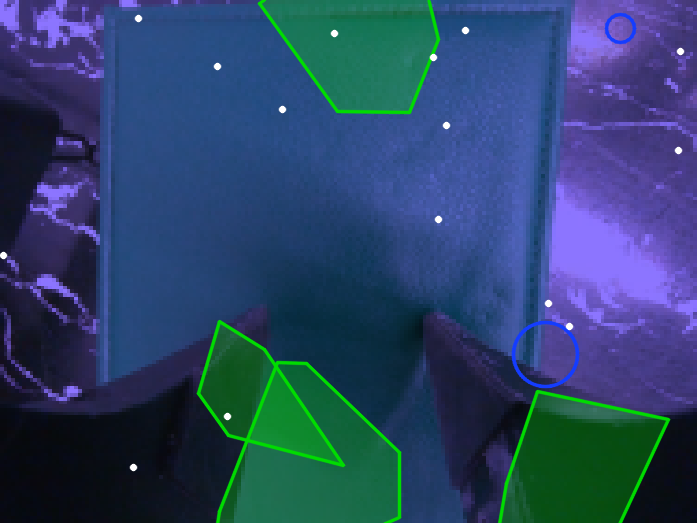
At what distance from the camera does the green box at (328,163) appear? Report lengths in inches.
~5.9 in
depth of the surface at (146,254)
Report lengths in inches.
~6.4 in
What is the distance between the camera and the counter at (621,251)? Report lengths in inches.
~8.6 in
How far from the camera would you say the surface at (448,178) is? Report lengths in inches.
~5.6 in
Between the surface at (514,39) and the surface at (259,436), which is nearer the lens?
the surface at (514,39)
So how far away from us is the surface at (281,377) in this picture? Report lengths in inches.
~6.2 in
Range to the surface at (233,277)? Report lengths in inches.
~6.2 in
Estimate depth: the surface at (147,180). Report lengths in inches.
~6.3 in
